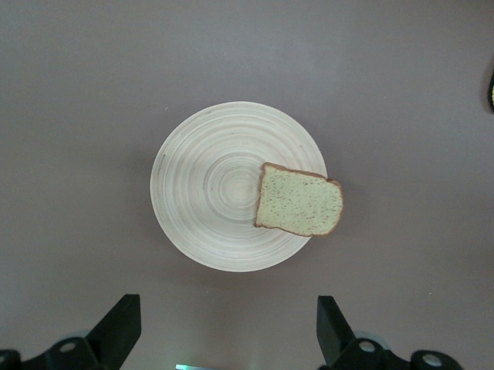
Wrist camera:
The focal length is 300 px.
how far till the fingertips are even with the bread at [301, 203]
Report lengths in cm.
Close to 34.2 cm.
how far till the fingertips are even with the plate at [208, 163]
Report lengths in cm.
Close to 35.9 cm.
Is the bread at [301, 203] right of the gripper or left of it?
Right, I think.
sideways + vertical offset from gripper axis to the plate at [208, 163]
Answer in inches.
Shift 2.4 in to the left and 2.9 in up.
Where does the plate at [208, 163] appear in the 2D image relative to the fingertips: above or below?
The plate at [208, 163] appears above the fingertips in the 2D image.
